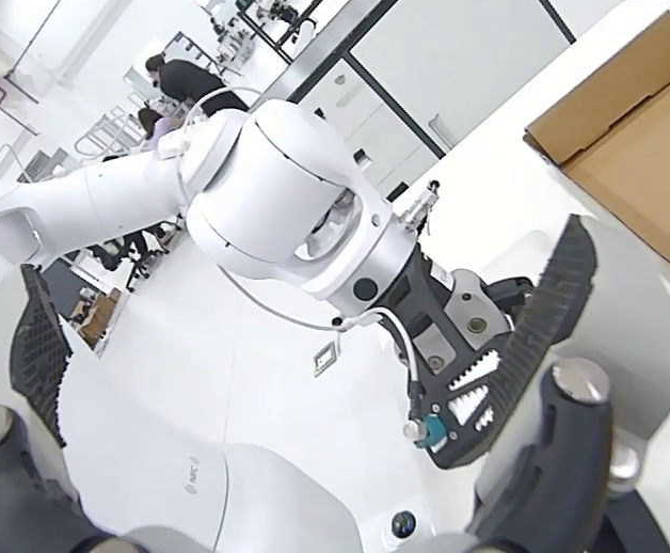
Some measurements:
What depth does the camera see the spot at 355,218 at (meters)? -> About 0.318 meters.
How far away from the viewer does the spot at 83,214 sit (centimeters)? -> About 47.6 centimeters.
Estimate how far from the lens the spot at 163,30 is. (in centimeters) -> About 547.3 centimeters.
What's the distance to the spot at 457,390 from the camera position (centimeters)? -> About 25.7 centimeters.
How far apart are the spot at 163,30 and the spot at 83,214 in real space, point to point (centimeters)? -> About 594.0 centimeters.
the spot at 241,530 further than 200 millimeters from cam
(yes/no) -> Yes.
